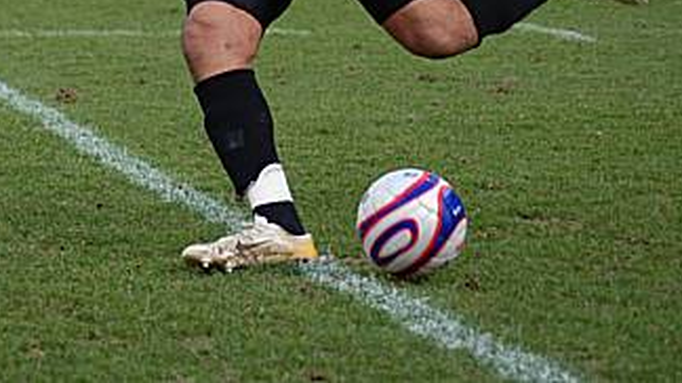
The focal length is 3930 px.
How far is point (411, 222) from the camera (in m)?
9.729
